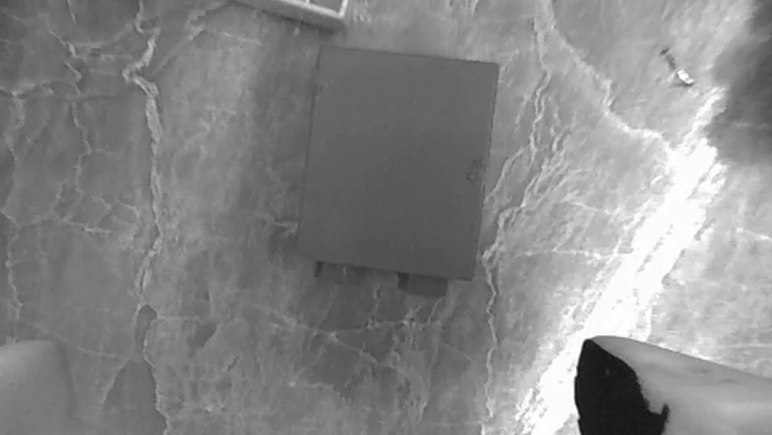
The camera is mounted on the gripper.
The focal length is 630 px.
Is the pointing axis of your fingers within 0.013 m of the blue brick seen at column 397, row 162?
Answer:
No
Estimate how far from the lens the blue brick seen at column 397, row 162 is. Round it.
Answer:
Around 0.11 m
